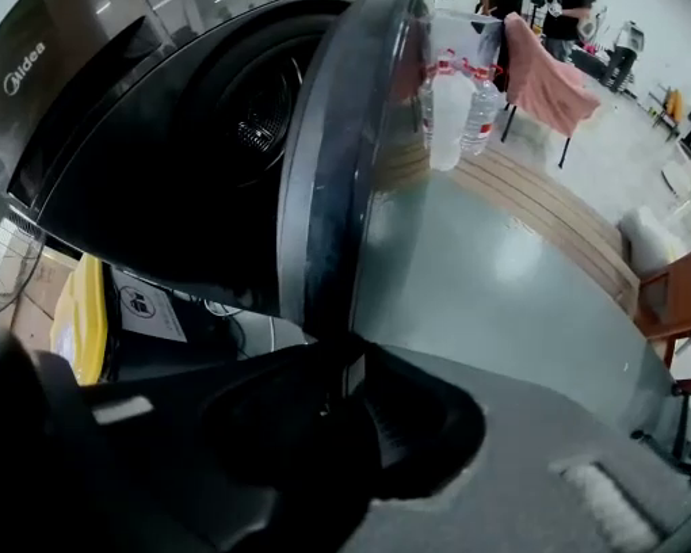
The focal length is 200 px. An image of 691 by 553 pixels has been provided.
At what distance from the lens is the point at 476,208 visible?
2.388 feet

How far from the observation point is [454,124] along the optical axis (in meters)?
0.65

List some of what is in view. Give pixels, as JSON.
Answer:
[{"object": "washer", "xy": [156, 35]}, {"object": "yellow box", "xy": [81, 311]}, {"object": "door", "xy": [346, 151]}]

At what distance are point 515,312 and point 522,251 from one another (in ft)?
0.81

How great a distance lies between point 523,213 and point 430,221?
0.53m

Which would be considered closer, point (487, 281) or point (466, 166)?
point (487, 281)

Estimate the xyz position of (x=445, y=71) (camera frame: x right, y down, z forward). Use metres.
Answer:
(0.375, -0.741, 0.487)

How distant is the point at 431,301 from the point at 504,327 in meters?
0.27

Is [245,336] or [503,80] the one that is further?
[503,80]

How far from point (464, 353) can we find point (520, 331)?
21.9 cm

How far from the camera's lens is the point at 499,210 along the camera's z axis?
0.78 metres

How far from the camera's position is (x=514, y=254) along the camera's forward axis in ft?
2.10

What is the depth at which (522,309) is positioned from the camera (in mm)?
577

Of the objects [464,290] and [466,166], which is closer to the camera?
[464,290]

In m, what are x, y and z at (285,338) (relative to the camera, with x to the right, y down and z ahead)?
(-0.216, 0.226, 0.726)

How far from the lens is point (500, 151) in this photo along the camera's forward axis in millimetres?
976

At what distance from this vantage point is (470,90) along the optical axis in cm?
52.4

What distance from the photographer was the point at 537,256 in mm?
620
